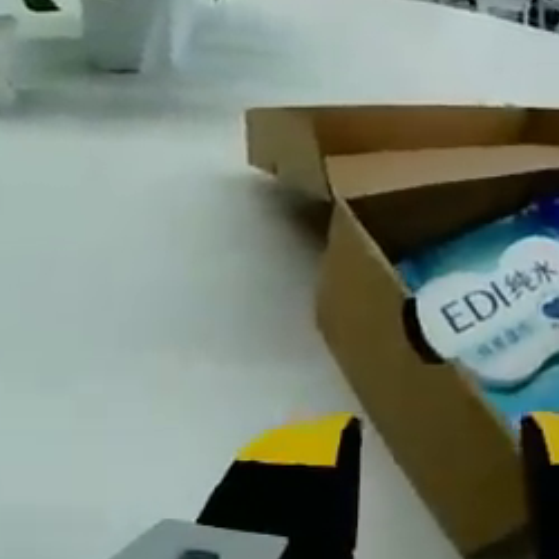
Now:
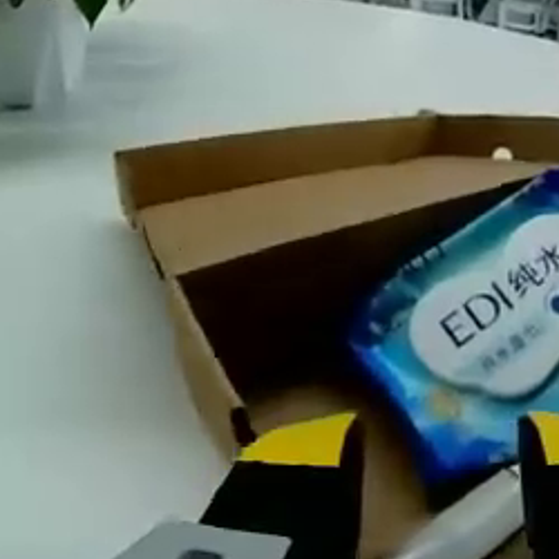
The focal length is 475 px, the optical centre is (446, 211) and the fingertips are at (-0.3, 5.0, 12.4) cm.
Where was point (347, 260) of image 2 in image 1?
[462, 209]
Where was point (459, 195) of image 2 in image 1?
out of view
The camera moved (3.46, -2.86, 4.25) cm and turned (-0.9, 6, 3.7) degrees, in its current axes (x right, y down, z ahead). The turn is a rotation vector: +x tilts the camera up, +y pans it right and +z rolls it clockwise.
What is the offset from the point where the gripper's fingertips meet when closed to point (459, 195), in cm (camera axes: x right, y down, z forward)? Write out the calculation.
Same point in image 1: out of view, so can't triangulate
Depth: about 26.4 cm
Right of the camera = (x - centre x) * depth / focal length = (459 - 446) * 26.4 / 475 = 0.7 cm
Down from the camera = (y - centre y) * depth / focal length = (195 - 211) * 26.4 / 475 = -0.9 cm
From the fingertips = (right, down, depth) - fingertips = (0.7, -0.9, 26.4) - (-0.3, 5.0, 12.4) = (1.0, -5.9, 14.0) cm
Between the fingers? no
